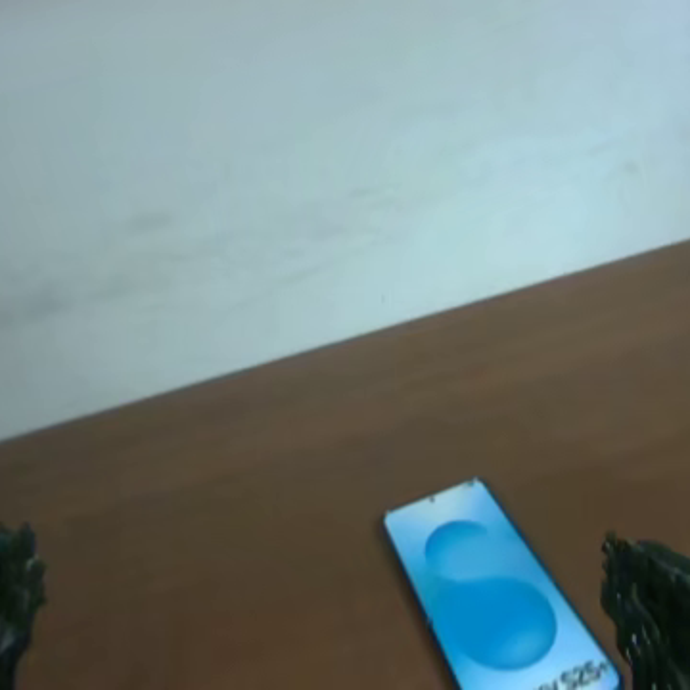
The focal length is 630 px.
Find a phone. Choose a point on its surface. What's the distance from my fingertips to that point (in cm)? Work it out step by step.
Where the fingertips would meet: pixel (328, 566), depth ≈ 9.5 cm
Phone: pixel (514, 639), depth ≈ 32.9 cm
Ahead = object depth - fingertip depth = 32.9 - 9.5 = 23.4 cm
Right of the fingertips ≈ 9.7 cm
Down from the fingertips ≈ 12.2 cm
Distance = √(ahead² + right² + down²) = √(23.4² + 9.7² + 12.2²) = 28.1 cm
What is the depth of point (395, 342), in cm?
61.7
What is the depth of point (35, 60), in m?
0.477
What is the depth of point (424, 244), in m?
0.609
